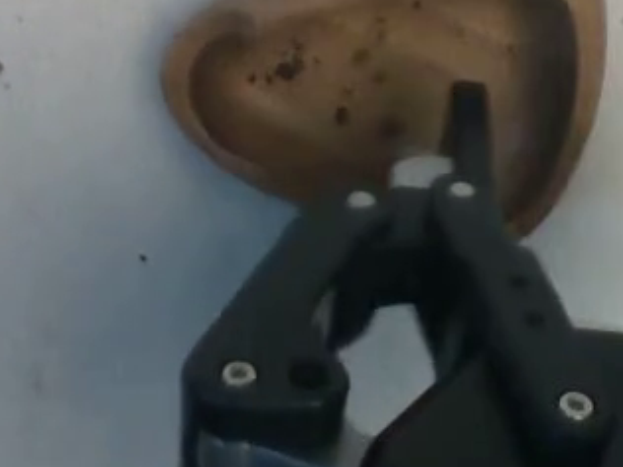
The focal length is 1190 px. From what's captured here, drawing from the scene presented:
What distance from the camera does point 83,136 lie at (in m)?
0.282

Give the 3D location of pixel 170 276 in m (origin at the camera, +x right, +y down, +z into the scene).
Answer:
(-0.035, 0.011, 0.305)

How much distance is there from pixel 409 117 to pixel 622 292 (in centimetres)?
8.3

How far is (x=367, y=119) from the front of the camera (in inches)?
11.19

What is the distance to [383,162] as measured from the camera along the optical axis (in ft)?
0.959

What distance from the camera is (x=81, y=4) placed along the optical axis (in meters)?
0.266

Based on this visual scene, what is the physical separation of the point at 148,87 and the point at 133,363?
7.8 cm

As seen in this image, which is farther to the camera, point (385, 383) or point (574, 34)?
point (385, 383)

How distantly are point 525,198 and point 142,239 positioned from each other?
95mm

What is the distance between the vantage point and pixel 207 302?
0.310m

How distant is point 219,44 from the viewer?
0.859 feet

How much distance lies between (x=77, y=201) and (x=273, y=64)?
2.35 inches

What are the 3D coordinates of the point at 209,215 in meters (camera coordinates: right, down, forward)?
(-0.025, -0.004, 0.297)

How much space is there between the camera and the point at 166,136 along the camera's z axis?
28.4 cm

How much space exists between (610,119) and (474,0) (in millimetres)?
50

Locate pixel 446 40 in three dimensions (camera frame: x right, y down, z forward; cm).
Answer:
(3.1, -4.4, 27.9)

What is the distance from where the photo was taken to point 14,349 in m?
0.311

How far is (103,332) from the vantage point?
1.021 feet

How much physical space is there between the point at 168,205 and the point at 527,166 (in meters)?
0.088
